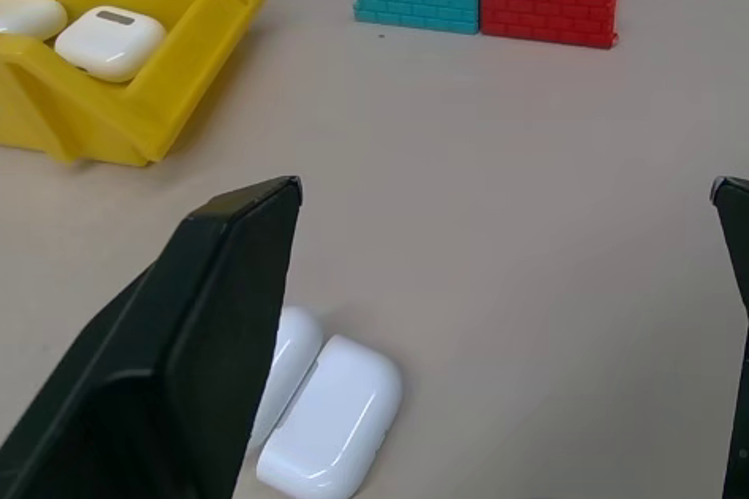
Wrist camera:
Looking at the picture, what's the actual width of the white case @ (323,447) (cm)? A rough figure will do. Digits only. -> 3
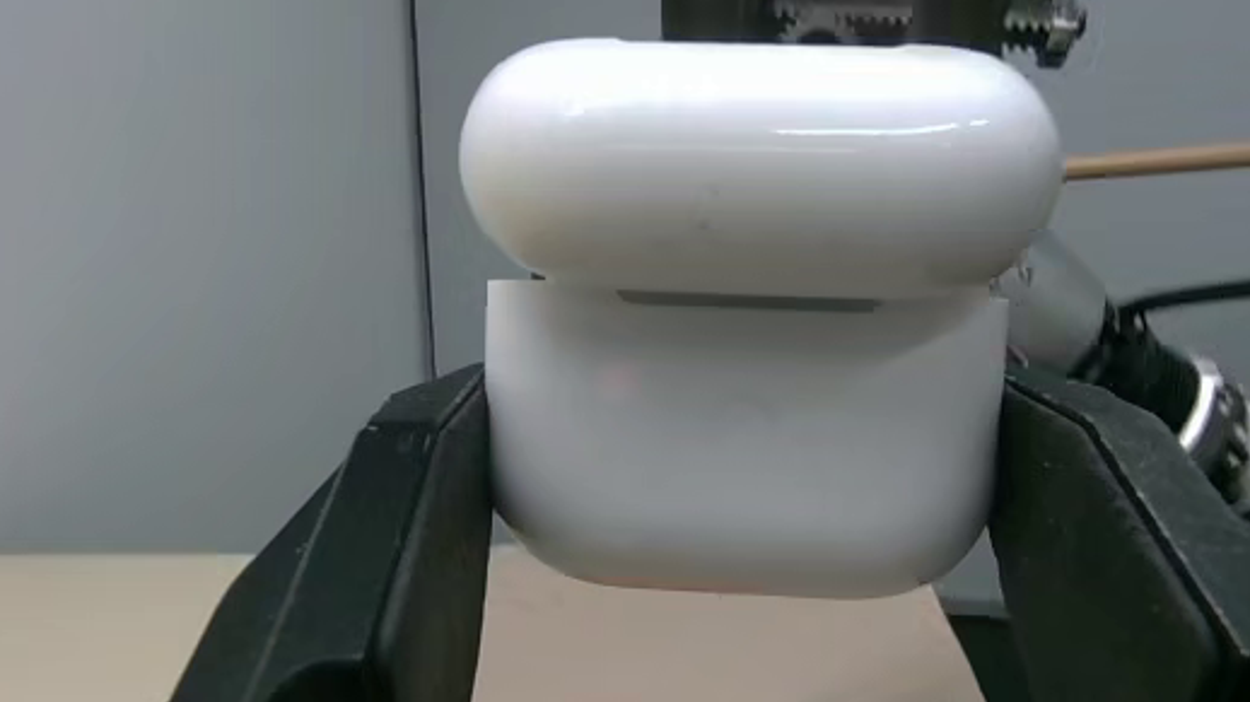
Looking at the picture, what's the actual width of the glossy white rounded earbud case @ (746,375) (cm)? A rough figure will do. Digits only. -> 5
